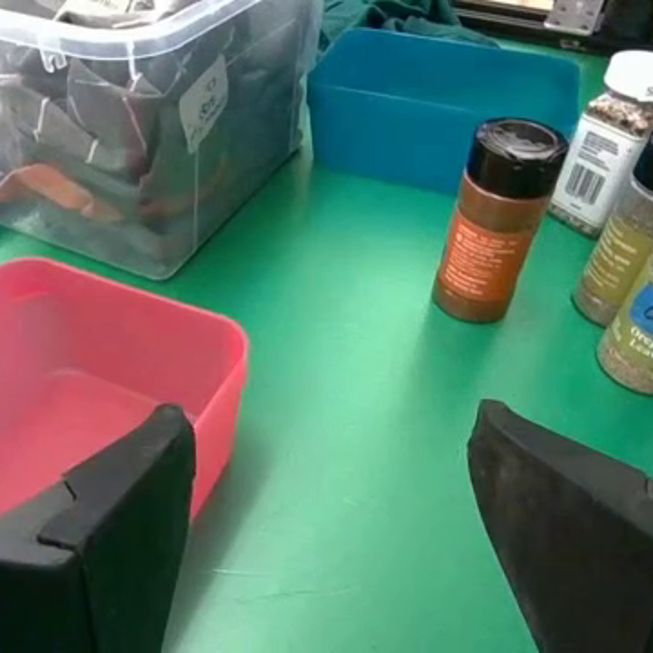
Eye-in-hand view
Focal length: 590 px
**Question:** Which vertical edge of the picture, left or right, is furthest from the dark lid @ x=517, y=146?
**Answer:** left

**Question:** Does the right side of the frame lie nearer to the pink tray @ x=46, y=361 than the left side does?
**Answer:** no

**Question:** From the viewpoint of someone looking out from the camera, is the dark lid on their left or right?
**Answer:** right

